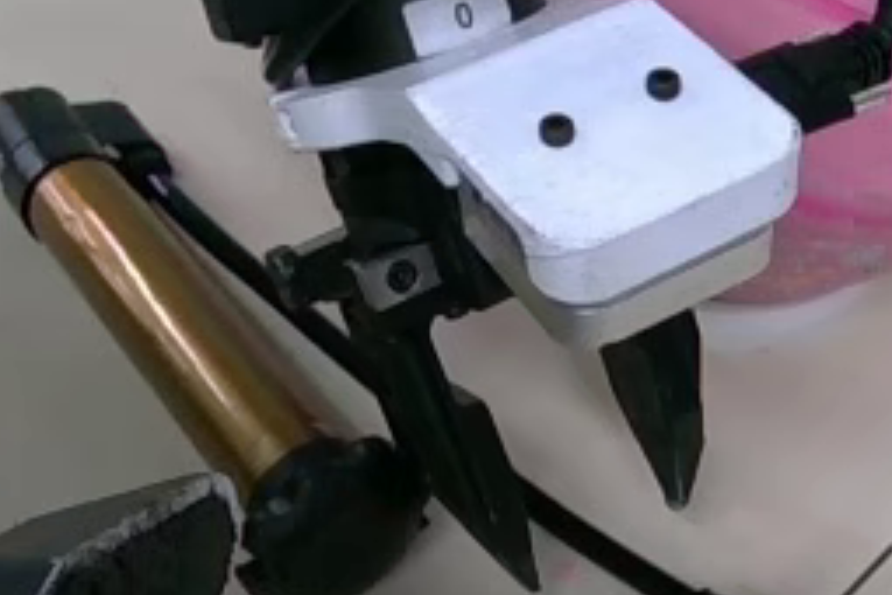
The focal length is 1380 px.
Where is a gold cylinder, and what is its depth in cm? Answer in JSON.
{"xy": [218, 372], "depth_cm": 31.5}
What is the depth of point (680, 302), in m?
0.224
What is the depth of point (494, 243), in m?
0.223
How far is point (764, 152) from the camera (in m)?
0.215
